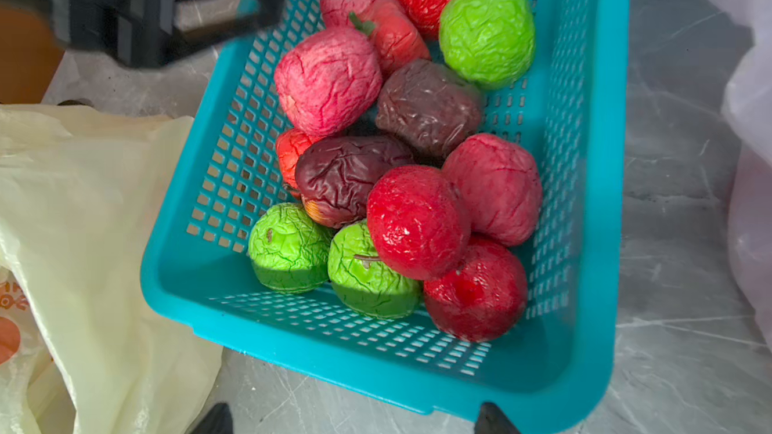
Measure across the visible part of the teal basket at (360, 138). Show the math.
True span ≈ 26.0 cm
Edge pixels: (192, 131), (622, 150)
Span in the image = sqrt((622 - 192)^2 + (150 - 131)^2) = 430 px
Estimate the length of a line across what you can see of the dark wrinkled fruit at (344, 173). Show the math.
True span ≈ 7.1 cm
Edge pixels: (308, 214), (377, 136)
Span in the image = sqrt((377 - 308)^2 + (214 - 136)^2) = 104 px
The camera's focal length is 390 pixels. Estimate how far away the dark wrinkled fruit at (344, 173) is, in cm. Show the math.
Depth = focal length * true span / span in the image = 390 * 7.1 / 104 = 26.6 cm
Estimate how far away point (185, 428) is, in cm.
28.8
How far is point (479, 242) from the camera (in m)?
0.234
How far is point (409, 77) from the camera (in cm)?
27.8
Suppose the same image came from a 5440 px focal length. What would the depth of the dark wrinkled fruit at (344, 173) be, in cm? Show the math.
Depth = focal length * true span / span in the image = 5440 * 7.1 / 104 = 371.4 cm
